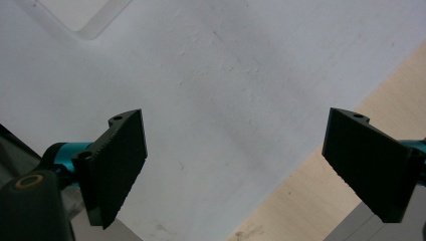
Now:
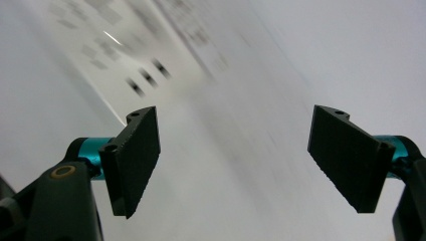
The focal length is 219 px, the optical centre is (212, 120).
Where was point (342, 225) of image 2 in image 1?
[303, 120]
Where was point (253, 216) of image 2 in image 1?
[217, 119]
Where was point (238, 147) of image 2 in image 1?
[194, 55]
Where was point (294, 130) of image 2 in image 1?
[245, 33]
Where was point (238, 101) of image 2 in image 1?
[188, 12]
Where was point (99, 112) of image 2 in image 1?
[62, 36]
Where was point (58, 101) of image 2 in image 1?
[22, 29]
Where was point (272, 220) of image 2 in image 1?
[236, 121]
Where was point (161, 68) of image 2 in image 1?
out of view
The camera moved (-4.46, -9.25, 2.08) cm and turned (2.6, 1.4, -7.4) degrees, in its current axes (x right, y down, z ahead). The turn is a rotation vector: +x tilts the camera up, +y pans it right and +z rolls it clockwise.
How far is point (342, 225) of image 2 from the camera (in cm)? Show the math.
Same point in image 1: (303, 120)
Lens distortion: small
Corrected for the turn = (303, 120) rotated by (-2.6, -1.4, 7.4) degrees = (296, 141)
Disparity in y = 141 - 225 = -84 px
Pixels from centre = 141 - 120 = 21 px
Depth = (focal length × move down - pixels from centre × move ahead) / disparity = (219 × (-9.25) - 21 × 2.08) / (-84) = (-2025.75 - 43.68) / (-84) = -2069.43 / (-84) = 24.6 cm
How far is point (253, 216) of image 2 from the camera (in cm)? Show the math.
Same point in image 1: (217, 119)
Lens distortion: small
Corrected for the turn = (217, 119) rotated by (-2.6, -1.4, 7.4) degrees = (211, 129)
Disparity in y = 129 - 216 = -87 px
Pixels from centre = 129 - 120 = 9 px
Depth = (focal length × move down - pixels from centre × move ahead) / disparity = (219 × (-9.25) - 9 × 2.08) / (-87) = (-2025.75 - 18.72) / (-87) = -2044.47 / (-87) = 23.5 cm
